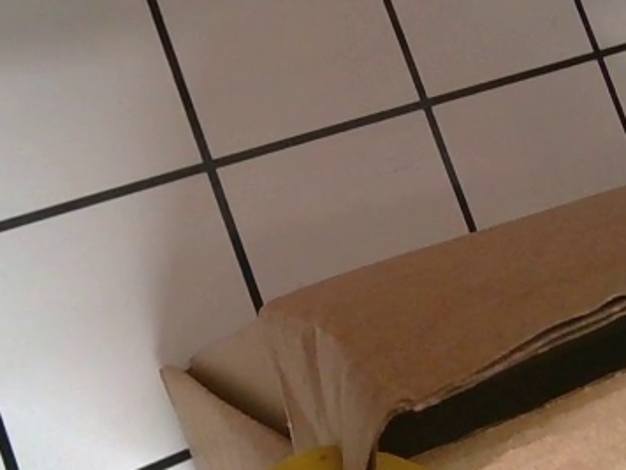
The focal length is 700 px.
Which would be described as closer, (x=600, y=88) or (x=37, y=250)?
(x=37, y=250)

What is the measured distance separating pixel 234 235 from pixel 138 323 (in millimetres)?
49

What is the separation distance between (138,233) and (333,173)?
8.2cm

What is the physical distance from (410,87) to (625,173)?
0.378ft

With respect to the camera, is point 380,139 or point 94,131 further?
point 380,139

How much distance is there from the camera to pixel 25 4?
26.6 centimetres

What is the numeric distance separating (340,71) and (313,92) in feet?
0.05

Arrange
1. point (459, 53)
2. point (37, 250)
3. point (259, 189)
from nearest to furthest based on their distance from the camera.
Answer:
point (37, 250) < point (259, 189) < point (459, 53)

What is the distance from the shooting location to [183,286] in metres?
0.27

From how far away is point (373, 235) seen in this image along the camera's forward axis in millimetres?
289

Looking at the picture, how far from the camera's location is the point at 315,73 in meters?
0.29

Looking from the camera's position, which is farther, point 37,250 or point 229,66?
point 229,66

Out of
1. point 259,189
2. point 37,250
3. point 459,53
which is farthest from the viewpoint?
point 459,53

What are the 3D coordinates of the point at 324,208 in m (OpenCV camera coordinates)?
(0.005, -0.011, 0.285)

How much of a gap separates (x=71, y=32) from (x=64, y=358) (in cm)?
12.3

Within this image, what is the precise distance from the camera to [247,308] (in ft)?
0.89

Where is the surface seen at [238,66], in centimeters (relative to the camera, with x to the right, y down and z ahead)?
(-3.0, -6.9, 28.5)

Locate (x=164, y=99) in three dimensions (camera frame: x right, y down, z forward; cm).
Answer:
(-5.8, -5.3, 27.5)

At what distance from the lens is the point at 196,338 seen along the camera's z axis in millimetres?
264

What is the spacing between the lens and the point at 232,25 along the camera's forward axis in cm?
28.7

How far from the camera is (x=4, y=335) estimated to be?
0.809 feet

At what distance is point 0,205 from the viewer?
0.25 m

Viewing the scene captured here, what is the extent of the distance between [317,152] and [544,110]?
4.49 inches
